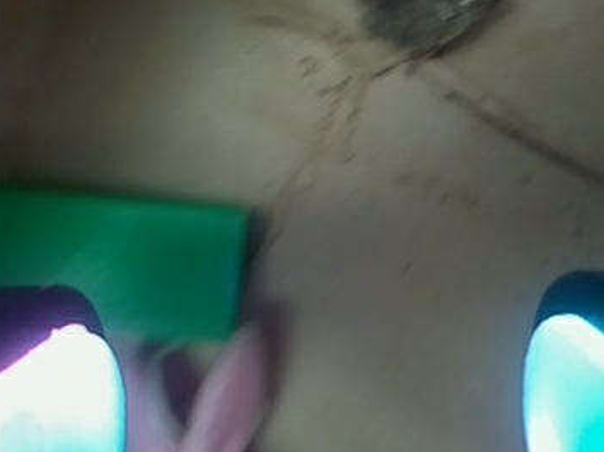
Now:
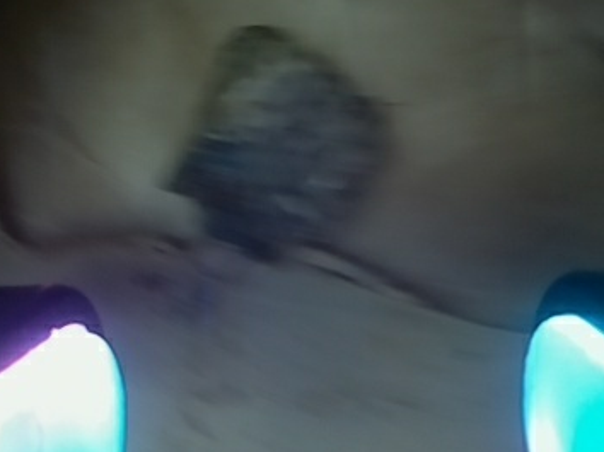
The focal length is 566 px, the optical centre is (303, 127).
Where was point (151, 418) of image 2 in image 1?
[291, 151]
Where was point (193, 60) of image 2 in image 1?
out of view
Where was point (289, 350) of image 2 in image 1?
[401, 129]
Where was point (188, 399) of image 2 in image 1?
[321, 144]
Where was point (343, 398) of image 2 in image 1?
[432, 172]
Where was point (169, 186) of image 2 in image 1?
out of view
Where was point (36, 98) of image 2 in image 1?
out of view
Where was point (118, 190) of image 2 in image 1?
out of view
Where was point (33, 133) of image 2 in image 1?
out of view
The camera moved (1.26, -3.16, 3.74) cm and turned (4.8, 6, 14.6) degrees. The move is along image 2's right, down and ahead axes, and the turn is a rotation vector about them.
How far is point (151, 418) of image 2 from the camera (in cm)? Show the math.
In image 1: (291, 151)
Lens distortion: too large to triangulate
Depth by eye ≈ 9.6 cm
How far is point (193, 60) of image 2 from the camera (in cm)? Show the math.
In image 1: out of view, so can't triangulate
Depth by eye ≈ 10.6 cm
